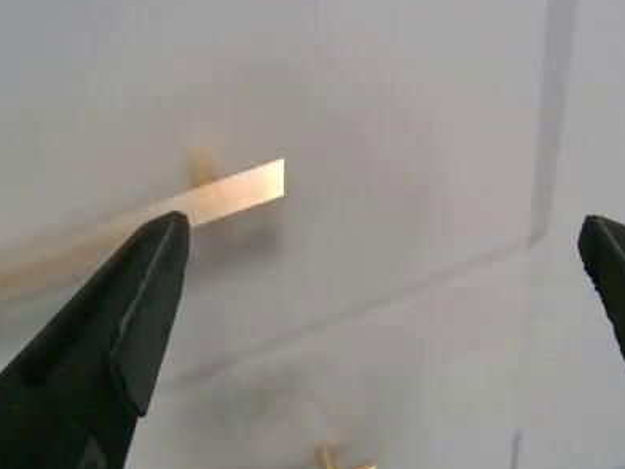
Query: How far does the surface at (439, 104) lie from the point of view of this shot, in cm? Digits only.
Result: 17.5
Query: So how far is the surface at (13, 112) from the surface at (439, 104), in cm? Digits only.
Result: 12.6
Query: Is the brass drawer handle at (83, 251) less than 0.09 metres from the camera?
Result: nope
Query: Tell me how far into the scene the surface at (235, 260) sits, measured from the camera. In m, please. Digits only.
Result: 0.189
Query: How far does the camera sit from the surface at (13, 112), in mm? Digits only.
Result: 141
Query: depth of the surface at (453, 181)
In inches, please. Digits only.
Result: 7.7
